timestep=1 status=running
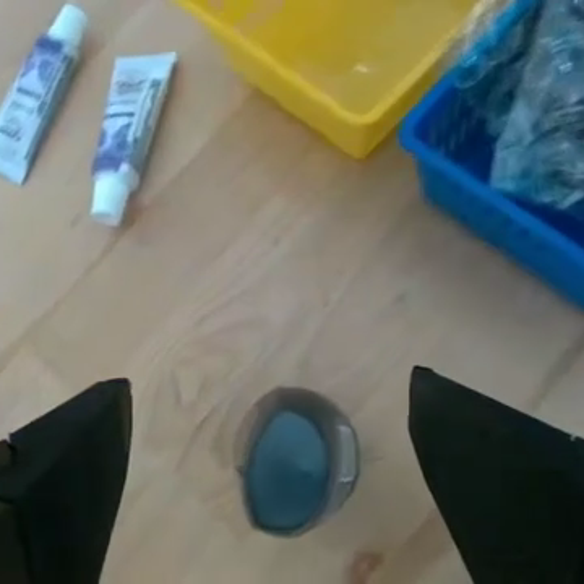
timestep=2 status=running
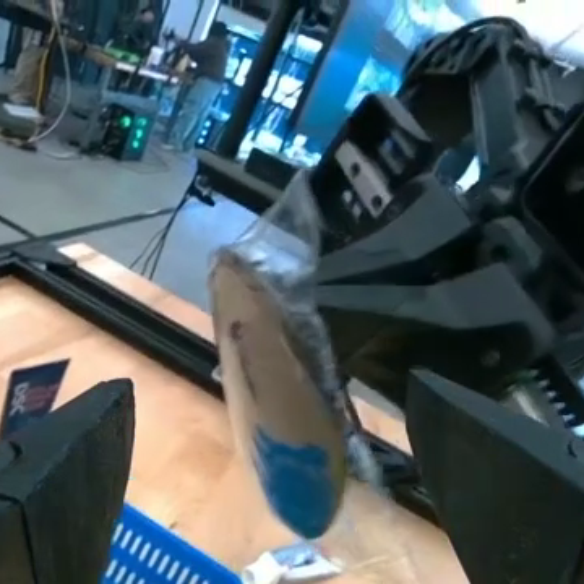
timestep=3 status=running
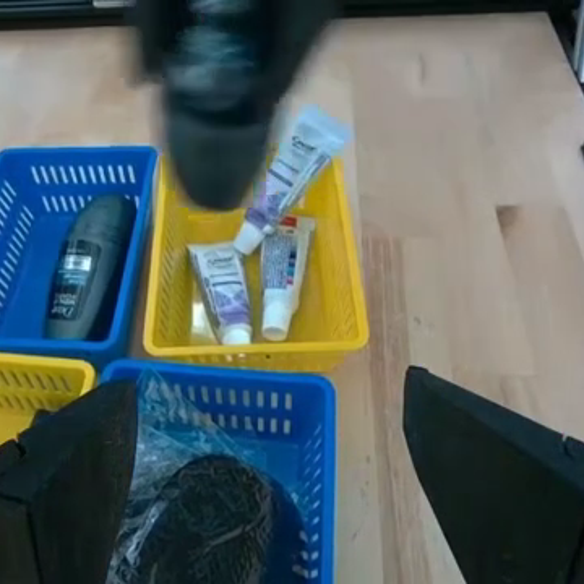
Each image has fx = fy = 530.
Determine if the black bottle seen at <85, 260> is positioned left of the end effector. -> Yes.
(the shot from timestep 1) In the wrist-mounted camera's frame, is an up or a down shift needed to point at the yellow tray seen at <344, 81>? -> Up.
